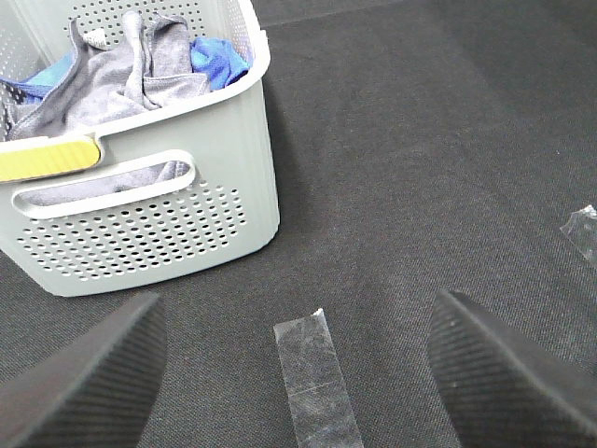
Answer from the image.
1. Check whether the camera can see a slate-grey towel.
Yes
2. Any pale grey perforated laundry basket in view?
Yes
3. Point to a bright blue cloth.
(219,61)
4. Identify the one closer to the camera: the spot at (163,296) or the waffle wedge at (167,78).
Not in frame
